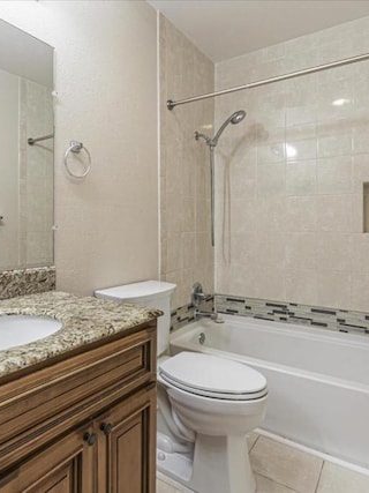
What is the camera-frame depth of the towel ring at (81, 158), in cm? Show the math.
Opposite edges: (76, 140), (76, 180)
Actual size across the view ≈ 17.5 cm
Size in pixels = 180 - 140 = 40 px
Focal length ≈ 340 px
Distance from the camera = focal length × actual size / size in pixels = 340 × 17.5 / 40 = 148.8 cm
